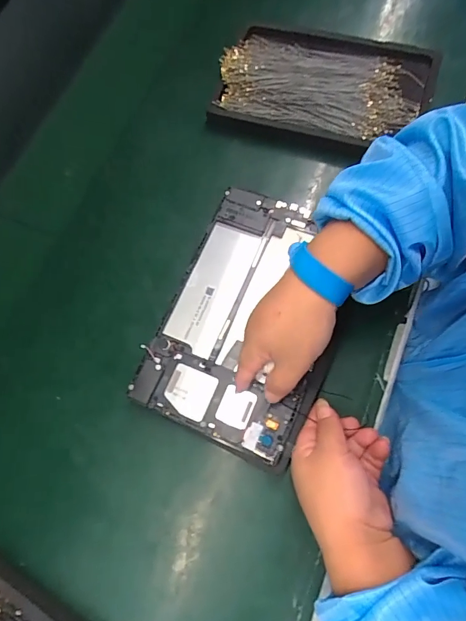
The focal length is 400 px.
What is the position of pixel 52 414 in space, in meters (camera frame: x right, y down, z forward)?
(-0.177, 0.102, 0.397)

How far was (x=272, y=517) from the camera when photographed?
1.158 feet

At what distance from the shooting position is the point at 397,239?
274mm

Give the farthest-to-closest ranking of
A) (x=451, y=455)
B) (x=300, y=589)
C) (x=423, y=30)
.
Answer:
(x=423, y=30)
(x=300, y=589)
(x=451, y=455)

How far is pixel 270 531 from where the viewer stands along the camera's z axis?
0.35 m

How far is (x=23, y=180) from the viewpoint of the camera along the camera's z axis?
0.49 meters

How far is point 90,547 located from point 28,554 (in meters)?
0.06

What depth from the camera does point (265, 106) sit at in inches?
17.98

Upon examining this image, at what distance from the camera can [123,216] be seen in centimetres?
46.2

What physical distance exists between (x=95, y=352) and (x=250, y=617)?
0.894 feet

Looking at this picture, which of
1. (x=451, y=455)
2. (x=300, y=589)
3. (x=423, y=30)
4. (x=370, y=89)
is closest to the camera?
(x=451, y=455)

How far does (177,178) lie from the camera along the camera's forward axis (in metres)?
0.48

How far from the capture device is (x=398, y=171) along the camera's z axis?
26.9cm

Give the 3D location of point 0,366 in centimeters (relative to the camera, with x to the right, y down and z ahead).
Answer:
(-24.3, 5.8, 42.3)

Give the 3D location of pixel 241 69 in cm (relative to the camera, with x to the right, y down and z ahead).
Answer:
(0.9, -28.1, 46.0)

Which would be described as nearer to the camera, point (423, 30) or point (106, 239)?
point (106, 239)

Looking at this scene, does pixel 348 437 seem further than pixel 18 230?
No

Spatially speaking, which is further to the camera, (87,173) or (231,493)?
(87,173)

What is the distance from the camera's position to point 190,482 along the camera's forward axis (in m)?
0.36

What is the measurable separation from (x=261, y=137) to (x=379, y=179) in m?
0.22

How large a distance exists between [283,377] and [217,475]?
116mm

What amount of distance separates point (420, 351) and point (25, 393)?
384 mm

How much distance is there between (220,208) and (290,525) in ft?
1.00
